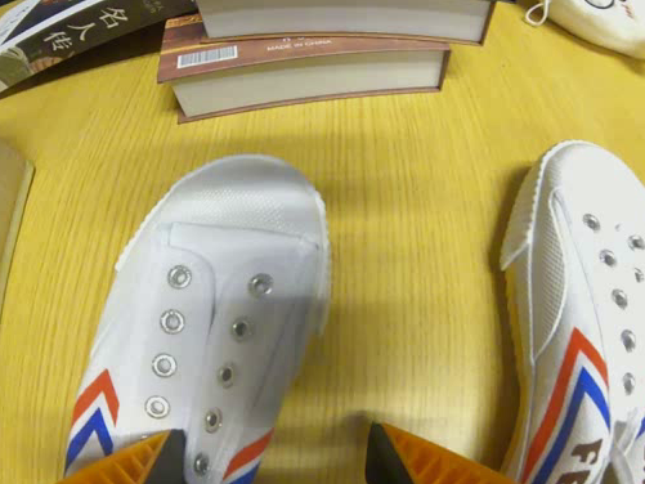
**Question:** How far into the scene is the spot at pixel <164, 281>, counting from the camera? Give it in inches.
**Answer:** 6.1 in

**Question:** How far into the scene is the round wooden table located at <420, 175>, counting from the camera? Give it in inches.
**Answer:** 8.7 in

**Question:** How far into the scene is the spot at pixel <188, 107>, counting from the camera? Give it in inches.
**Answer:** 9.4 in

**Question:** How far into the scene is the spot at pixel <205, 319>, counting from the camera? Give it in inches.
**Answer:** 5.9 in

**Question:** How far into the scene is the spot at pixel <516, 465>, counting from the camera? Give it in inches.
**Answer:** 4.8 in

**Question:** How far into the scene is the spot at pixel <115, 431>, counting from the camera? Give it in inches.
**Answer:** 4.9 in

